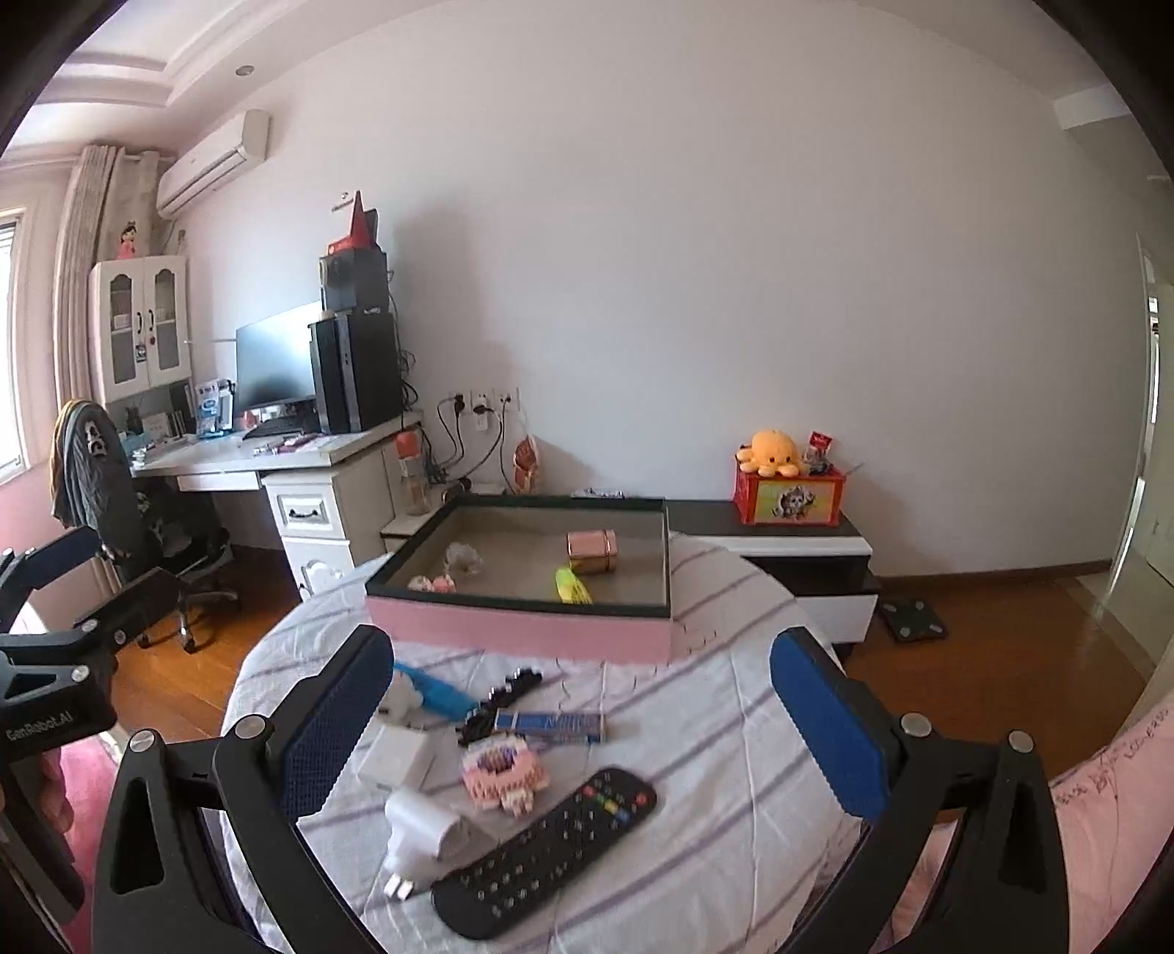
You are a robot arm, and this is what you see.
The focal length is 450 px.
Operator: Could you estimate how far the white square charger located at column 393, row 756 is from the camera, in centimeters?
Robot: Roughly 24.8 cm.
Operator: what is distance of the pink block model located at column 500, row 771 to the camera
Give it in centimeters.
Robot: Depth: 25.0 cm.
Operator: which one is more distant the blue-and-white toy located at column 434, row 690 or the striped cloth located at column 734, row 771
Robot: The blue-and-white toy, by depth.
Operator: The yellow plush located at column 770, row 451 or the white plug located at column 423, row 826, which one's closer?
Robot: Closer: the white plug
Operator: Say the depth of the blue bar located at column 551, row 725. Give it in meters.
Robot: Roughly 0.290 m from the viewpoint.
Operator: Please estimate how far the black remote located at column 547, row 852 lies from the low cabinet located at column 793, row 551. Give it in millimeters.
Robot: It's about 1129 mm.
